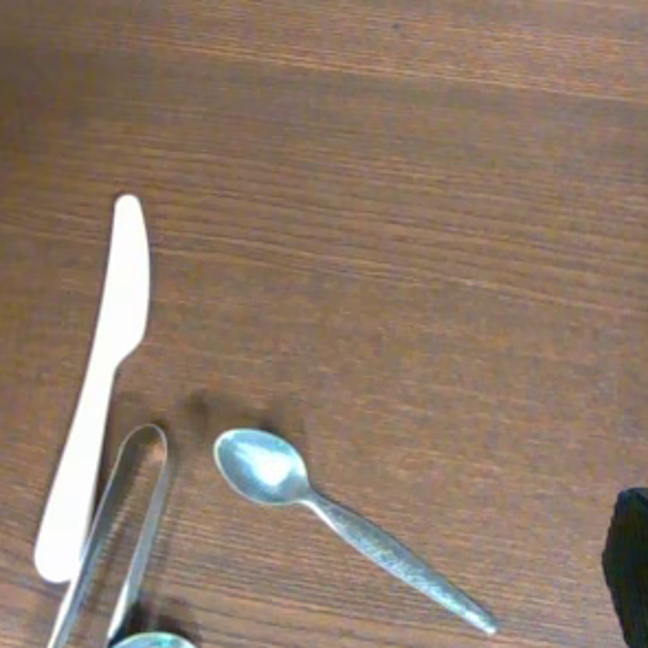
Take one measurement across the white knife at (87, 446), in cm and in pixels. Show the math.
Physical size ~ 17.1 cm
Edges: (55, 583), (142, 215)
Apparent size = sqrt((142 - 55)**2 + (583 - 215)**2) = 378 px
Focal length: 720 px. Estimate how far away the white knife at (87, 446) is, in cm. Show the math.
Distance from the camera = focal length * physical size / apparent size = 720 * 17.1 / 378 = 32.6 cm
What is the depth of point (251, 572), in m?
0.300
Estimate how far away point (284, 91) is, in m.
0.364
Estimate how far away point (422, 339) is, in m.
0.320
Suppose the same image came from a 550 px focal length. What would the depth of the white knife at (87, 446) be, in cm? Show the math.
Distance from the camera = focal length * physical size / apparent size = 550 * 17.1 / 378 = 24.9 cm
